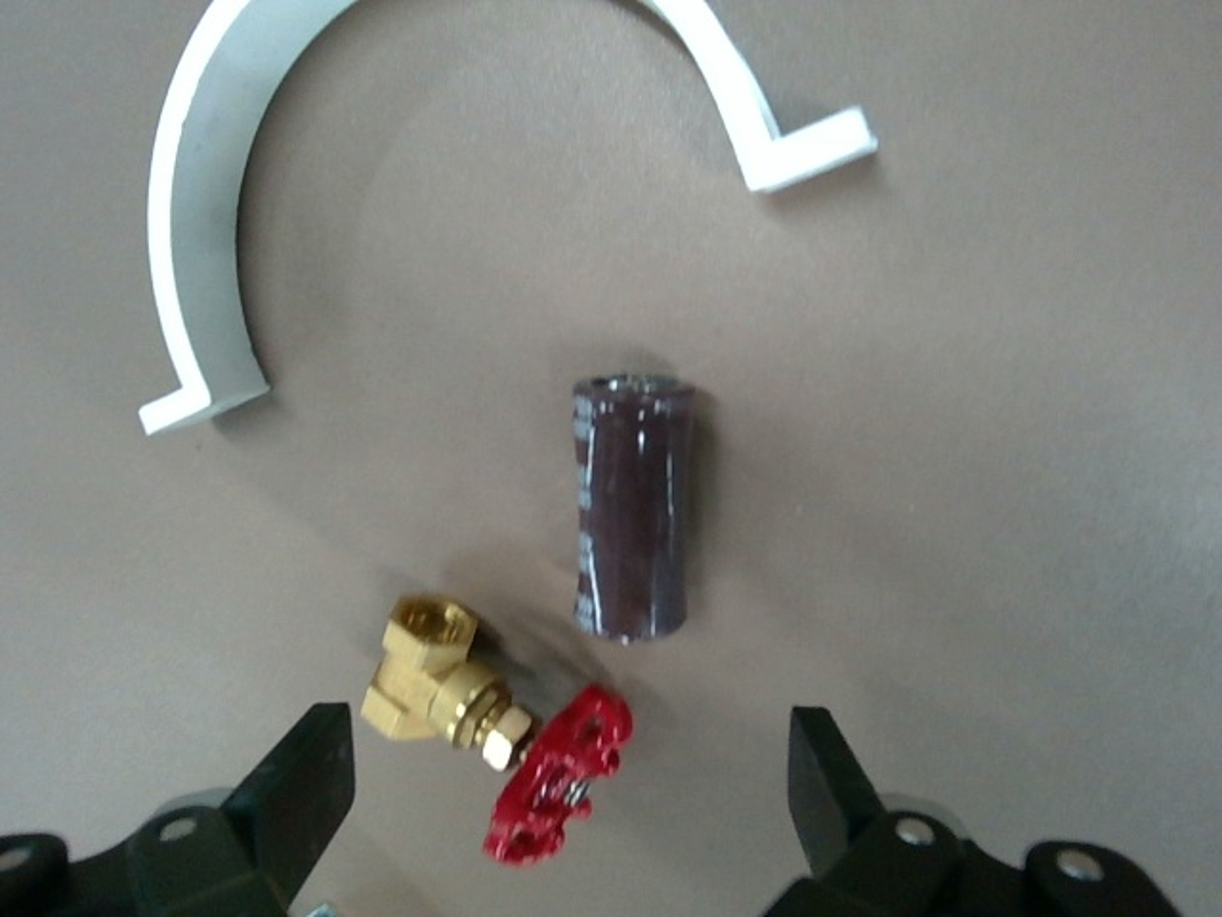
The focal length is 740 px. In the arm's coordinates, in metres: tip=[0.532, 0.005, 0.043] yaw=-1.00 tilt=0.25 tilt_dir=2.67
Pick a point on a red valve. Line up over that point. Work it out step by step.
Red valve: pixel (575, 749)
Where the gripper would land: (598, 689)
Gap right in the picture ~ -0.003 m
Gap up in the picture ~ -0.010 m
Picture right, in the arm's axes = (cos(yaw), sin(yaw)) = (cos(-1.00), sin(-1.00)) = (0.540, -0.841)
Picture up, in the arm's axes = (-sin(yaw), cos(yaw)) = (0.841, 0.540)
Move = gap right * picture right + gap up * picture up = -0.003 * (0.540, -0.841) + (-0.010) * (0.841, 0.540) = (-0.010, -0.003) m
Goal = tip + move = (0.532, 0.005) + (-0.010, -0.003) = (0.522, 0.002) m
Length of the move = sqrt((-0.010)**2 + (-0.003)**2) = 0.010 m
Lined up before the move (within 0.02 m)? 0.010 < 0.02, so yes
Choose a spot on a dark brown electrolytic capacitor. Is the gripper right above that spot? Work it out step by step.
Dark brown electrolytic capacitor: pixel (631, 419)
Where the gripper would land: (598, 689)
Gap right in the picture ~ 0.011 m
Gap up in the picture ~ 0.070 m
Picture right, in the arm's axes = (cos(yaw), sin(yaw)) = (cos(-1.00), sin(-1.00)) = (0.540, -0.841)
Picture up, in the arm's axes = (-sin(yaw), cos(yaw)) = (0.841, 0.540)
Move = gap right * picture right + gap up * picture up = 0.011 * (0.540, -0.841) + 0.070 * (0.841, 0.540) = (0.065, 0.029) m
Goal = tip + move = (0.532, 0.005) + (0.065, 0.029) = (0.597, 0.034) m
Length of the move = sqrt(0.065**2 + 0.029**2) = 0.071 m
Lined up (within 0.02 m)? 0.071 >= 0.02, so no
